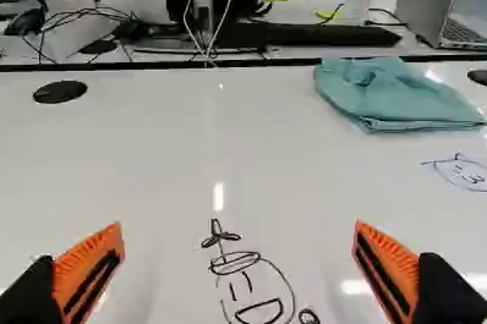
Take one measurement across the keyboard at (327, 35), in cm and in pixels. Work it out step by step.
Actual span ≈ 42.8 cm
Edge pixels: (220, 35), (399, 35)
Span in the image = 399 - 220 = 179 px
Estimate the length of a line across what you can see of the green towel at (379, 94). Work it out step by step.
Actual span ≈ 22.2 cm
Edge pixels: (321, 94), (458, 94)
Span in the image = 458 - 321 = 137 px
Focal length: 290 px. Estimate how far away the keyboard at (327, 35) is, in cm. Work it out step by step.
Distance from the camera = focal length · actual span / span in the image = 290 · 42.8 / 179 = 69.3 cm
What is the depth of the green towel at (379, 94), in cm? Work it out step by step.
Distance from the camera = focal length · actual span / span in the image = 290 · 22.2 / 137 = 47.0 cm
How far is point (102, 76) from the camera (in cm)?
56.8
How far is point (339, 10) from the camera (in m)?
0.948
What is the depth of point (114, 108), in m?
0.478
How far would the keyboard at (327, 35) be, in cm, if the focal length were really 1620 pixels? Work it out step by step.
Distance from the camera = focal length · actual span / span in the image = 1620 · 42.8 / 179 = 387.4 cm
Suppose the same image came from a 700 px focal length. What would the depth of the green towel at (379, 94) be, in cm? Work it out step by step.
Distance from the camera = focal length · actual span / span in the image = 700 · 22.2 / 137 = 113.4 cm
